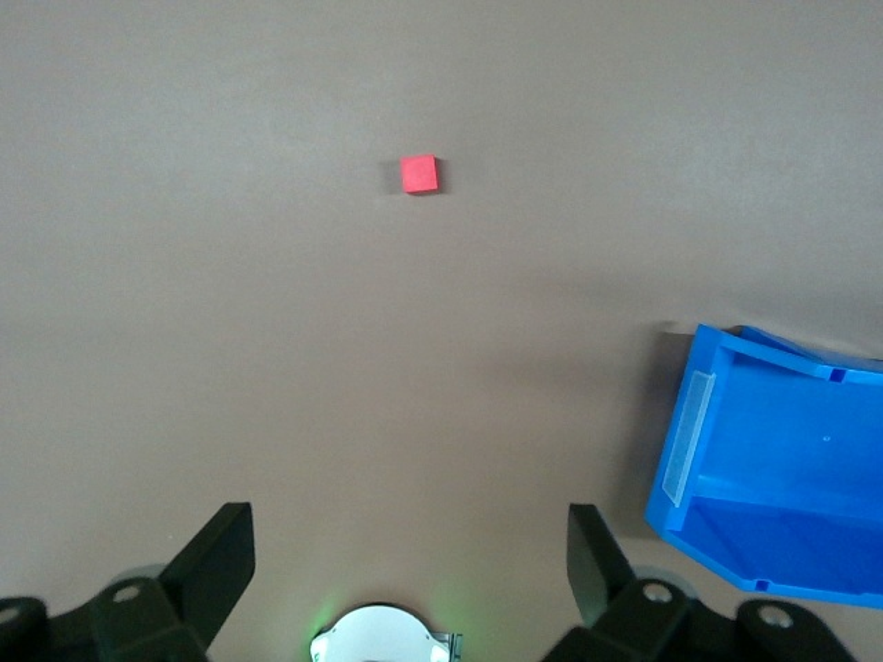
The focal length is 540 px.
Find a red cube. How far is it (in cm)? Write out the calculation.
Position in the image: (418, 168)
Edge pixels: (417, 156), (420, 192)
Size in pixels = sqrt((420 - 417)**2 + (192 - 156)**2) = 36 px
True size ~ 3.6 cm
Distance from the camera = focal length * true size / size in pixels = 540 * 3.6 / 36 = 54.0 cm
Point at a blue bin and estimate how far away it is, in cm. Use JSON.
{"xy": [767, 488], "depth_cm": 65.9}
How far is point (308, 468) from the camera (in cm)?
67.3
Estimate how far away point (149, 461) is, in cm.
67.8
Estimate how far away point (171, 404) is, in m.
0.657
